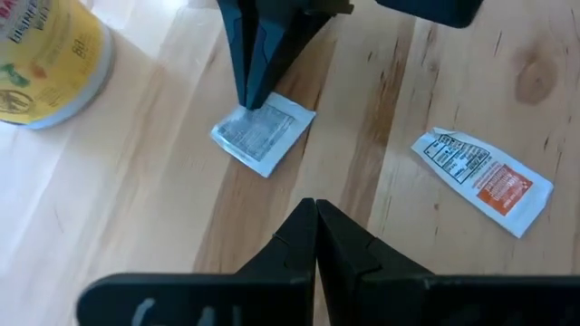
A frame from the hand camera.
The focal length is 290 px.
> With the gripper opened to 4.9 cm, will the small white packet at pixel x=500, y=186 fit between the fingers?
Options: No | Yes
Yes
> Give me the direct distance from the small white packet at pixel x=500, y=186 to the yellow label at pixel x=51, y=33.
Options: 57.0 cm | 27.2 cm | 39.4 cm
27.2 cm
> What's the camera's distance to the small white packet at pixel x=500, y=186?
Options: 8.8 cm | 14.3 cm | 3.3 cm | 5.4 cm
14.3 cm
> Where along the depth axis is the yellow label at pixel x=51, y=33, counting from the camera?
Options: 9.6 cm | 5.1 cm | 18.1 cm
18.1 cm
